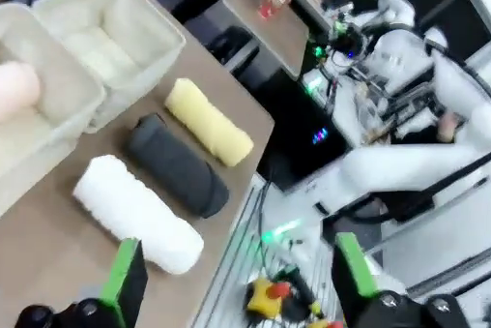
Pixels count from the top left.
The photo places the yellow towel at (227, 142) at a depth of 74.6 centimetres.
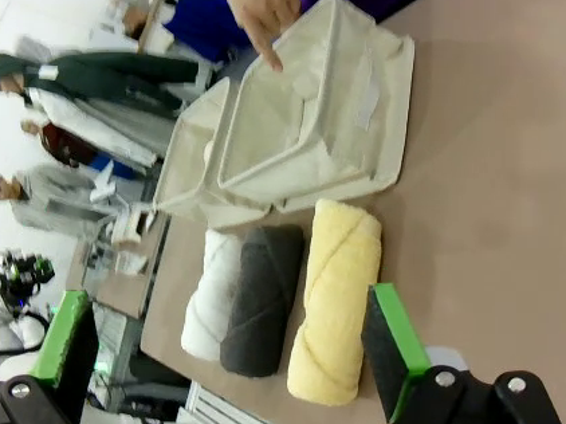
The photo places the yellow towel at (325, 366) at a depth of 46.4 centimetres.
